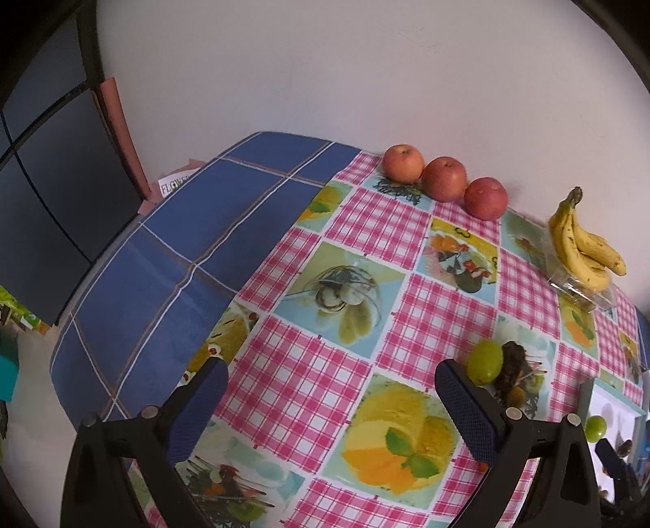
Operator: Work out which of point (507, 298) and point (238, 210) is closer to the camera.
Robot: Point (507, 298), it seems.
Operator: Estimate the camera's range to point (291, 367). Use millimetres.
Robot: The depth is 234 mm.
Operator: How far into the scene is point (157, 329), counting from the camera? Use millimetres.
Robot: Close to 250 mm.
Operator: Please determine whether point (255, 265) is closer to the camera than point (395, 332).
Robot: No
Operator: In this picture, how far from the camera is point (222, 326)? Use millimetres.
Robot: 255 mm or so.
